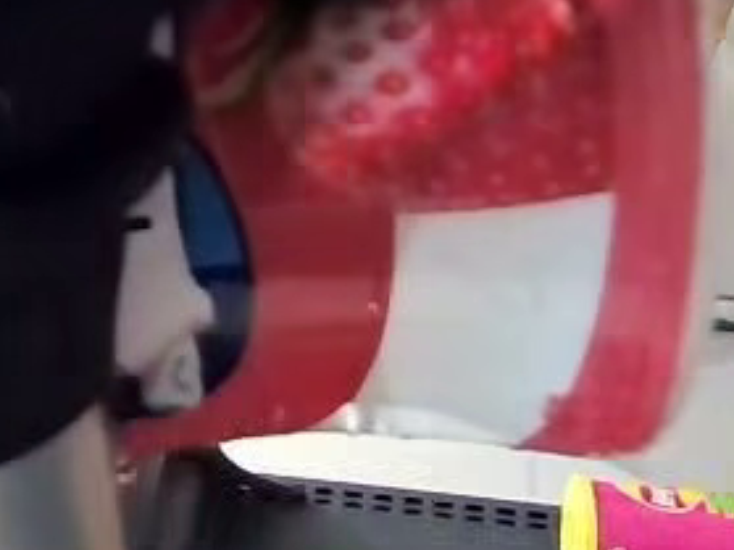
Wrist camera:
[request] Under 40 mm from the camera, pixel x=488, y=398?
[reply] No
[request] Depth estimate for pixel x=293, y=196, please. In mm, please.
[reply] 80 mm
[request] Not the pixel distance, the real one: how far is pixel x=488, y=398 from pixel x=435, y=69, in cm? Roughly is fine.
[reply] 4 cm
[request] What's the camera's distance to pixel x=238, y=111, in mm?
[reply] 76 mm
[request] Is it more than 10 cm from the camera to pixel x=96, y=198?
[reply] No
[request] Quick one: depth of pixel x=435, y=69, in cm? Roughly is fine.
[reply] 8 cm
